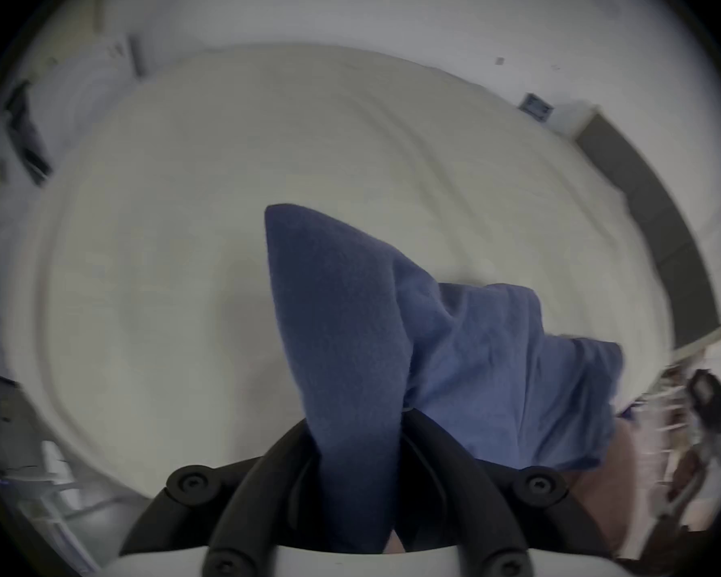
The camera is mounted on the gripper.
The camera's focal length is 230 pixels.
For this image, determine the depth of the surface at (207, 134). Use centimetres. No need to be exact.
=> It's about 21 cm away.
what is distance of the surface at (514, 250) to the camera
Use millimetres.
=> Around 231 mm.
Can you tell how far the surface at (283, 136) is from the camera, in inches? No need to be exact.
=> I'd estimate 9 in.
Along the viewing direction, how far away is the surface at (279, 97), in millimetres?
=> The surface at (279, 97) sits about 267 mm away.
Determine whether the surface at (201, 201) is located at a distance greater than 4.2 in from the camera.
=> yep
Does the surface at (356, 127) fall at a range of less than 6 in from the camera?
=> nope
